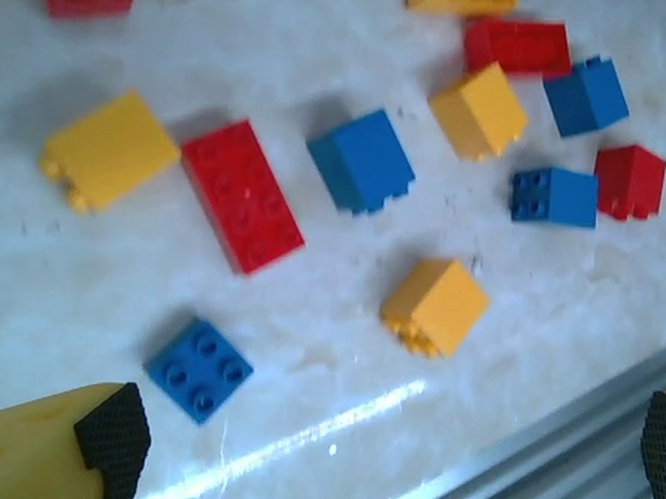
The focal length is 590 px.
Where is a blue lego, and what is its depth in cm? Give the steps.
Position in the image: (199, 369)
Opposite edges: (172, 342), (228, 398)
Apparent size = √((228 - 172)² + (398 - 342)²) = 79 px
True size ≈ 3.3 cm
Depth = focal length · true size / apparent size = 590 · 3.3 / 79 = 24.6 cm
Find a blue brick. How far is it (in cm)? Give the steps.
Position in the image: (587, 100)
Opposite edges: (551, 110), (620, 85)
Apparent size = √((620 - 551)² + (110 - 85)²) = 73 px
True size ≈ 4.4 cm
Depth = focal length · true size / apparent size = 590 · 4.4 / 73 = 35.6 cm
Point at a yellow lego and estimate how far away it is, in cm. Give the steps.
Position in the image: (117, 148)
Opposite edges: (83, 118), (130, 190)
Apparent size = √((130 - 83)² + (190 - 118)²) = 86 px
True size ≈ 3.1 cm
Depth = focal length · true size / apparent size = 590 · 3.1 / 86 = 21.3 cm
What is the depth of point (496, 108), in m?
0.32
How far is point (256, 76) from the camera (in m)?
0.28
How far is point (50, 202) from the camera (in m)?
0.24
